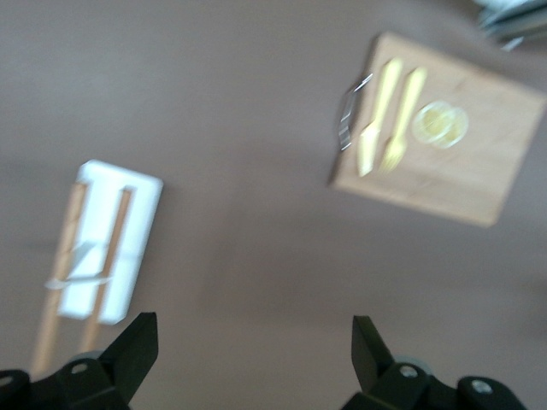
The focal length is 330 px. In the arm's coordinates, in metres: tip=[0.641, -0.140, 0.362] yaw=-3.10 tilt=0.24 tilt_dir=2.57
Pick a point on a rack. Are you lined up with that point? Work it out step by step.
Rack: at (120, 231)
Where the gripper would land: (222, 198)
Gap right in the image ≈ -0.127 m
Gap up in the image ≈ -0.014 m
Image right, in the arm's axes = (cos(yaw), sin(yaw)) = (cos(-3.10), sin(-3.10)) = (-0.999, -0.042)
Image up, in the arm's axes = (-sin(yaw), cos(yaw)) = (0.042, -0.999)
Move = gap right × image right + gap up × image up = -0.127 × (-0.999, -0.042) + (-0.014) × (0.042, -0.999) = (0.126, 0.019) m
Target = tip + move = (0.641, -0.140) + (0.126, 0.019) = (0.767, -0.121) m
Length of the move = √(0.126² + 0.019²) = 0.127 m
Lined up (within 0.02 m)? 0.127 ≥ 0.02, so no
